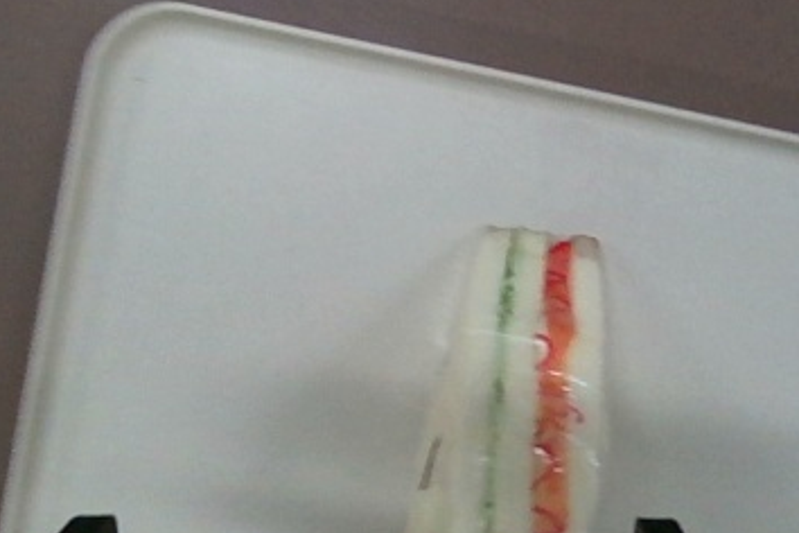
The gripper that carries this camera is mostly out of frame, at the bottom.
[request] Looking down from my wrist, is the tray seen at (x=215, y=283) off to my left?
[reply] yes
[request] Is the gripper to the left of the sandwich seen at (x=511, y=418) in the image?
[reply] yes
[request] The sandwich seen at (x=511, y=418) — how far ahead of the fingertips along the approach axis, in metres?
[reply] approximately 0.143 m
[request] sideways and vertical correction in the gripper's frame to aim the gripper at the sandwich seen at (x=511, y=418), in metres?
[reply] right 0.035 m; down 0.032 m
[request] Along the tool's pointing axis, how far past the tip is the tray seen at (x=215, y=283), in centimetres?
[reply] approximately 19.9 cm
